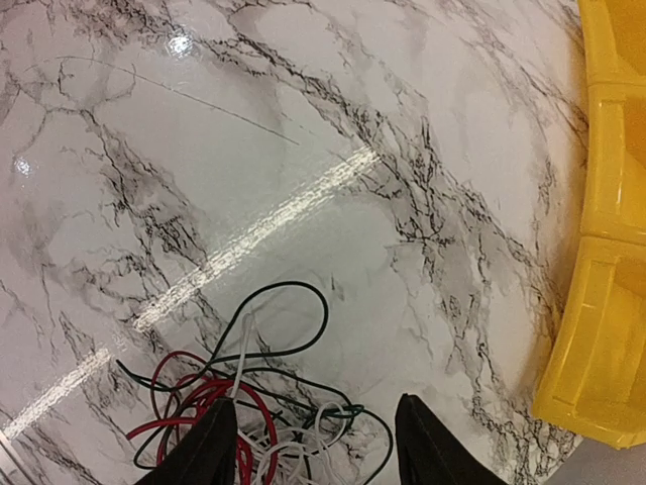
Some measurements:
the spot at pixel [63, 331] compared to the spot at pixel [504, 103], nearer	The spot at pixel [63, 331]
viewer distance to the spot at pixel [253, 231]	18.3cm
3D dist the spot at pixel [504, 103] to the spot at pixel [479, 355]	17.1cm
the spot at pixel [253, 231] ↔ the spot at pixel [389, 263] distance	7.6cm
camera range to the spot at pixel [389, 263]	19.1cm
